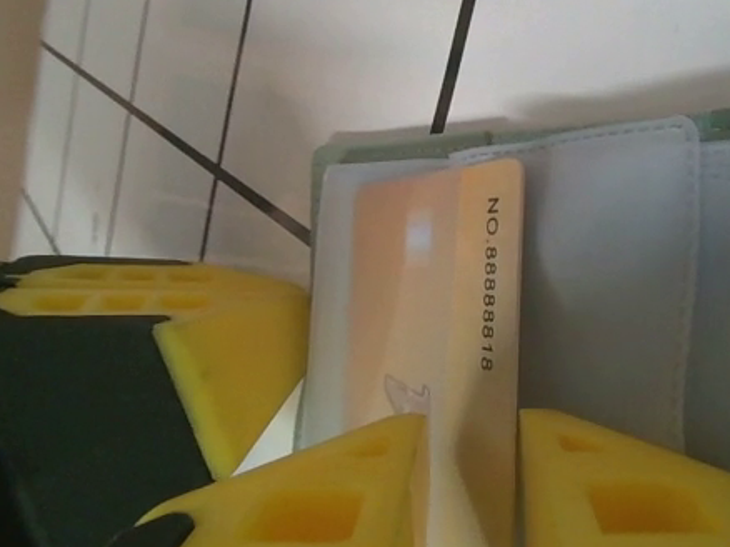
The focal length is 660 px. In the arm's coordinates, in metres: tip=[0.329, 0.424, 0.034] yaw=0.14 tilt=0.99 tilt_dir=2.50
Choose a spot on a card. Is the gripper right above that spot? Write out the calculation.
Card: pixel (485, 296)
Spot straight below the gripper: (493, 441)
Offset right in the picture ≈ -0.002 m
Offset up in the picture ≈ 0.021 m
Picture right, in the arm's axes = (cos(yaw), sin(yaw)) = (cos(0.14), sin(0.14)) = (0.990, 0.140)
Picture up, in the arm's axes = (-sin(yaw), cos(yaw)) = (-0.140, 0.990)
Move = offset right × picture right + offset up × picture up = -0.002 × (0.990, 0.140) + 0.021 × (-0.140, 0.990) = (-0.005, 0.021) m
New position = tip + move = (0.329, 0.424) + (-0.005, 0.021) = (0.324, 0.445) m
Length of the move = √((-0.005)² + 0.021²) = 0.022 m
Lined up (within 0.02 m)? 0.022 ≥ 0.02, so no
